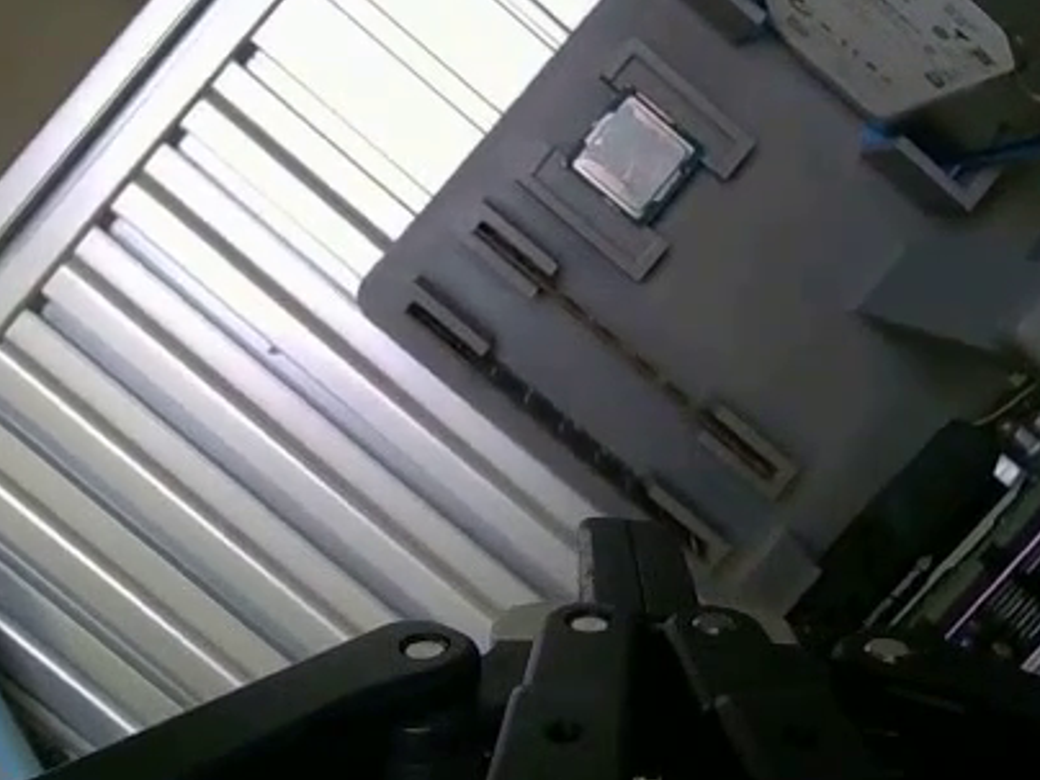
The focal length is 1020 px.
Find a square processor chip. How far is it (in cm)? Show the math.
Pixel: (637, 158)
Endpoints: (595, 123), (673, 189)
Size in the image = √((673 − 595)² + (189 − 123)²) = 102 px
Physical size ≈ 3.6 cm
Depth = focal length × physical size ÷ size in the image = 1020 × 3.6 ÷ 102 = 36.0 cm
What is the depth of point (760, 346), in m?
0.371
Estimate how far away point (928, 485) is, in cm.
32.7
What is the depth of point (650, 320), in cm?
36.9
